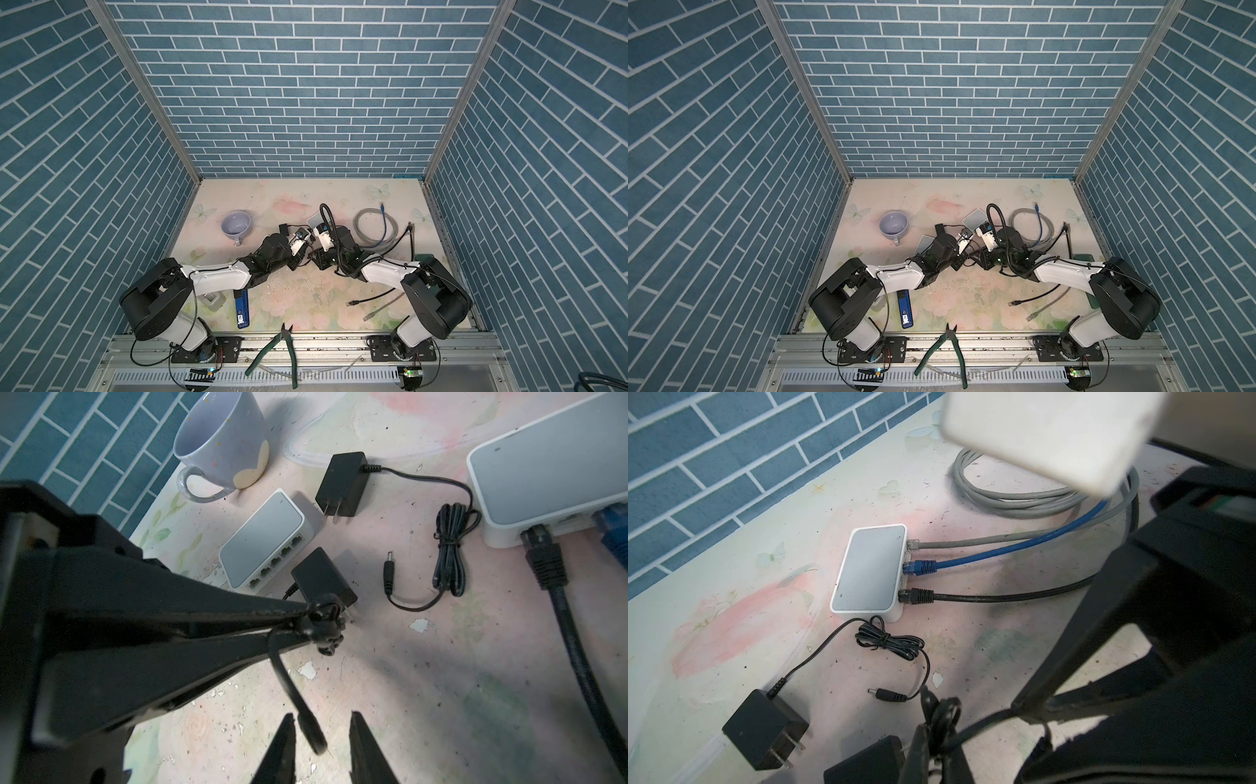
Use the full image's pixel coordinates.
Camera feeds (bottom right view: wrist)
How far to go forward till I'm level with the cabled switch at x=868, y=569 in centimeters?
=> 16.5 cm
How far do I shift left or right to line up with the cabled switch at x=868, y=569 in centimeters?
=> left by 6.6 cm
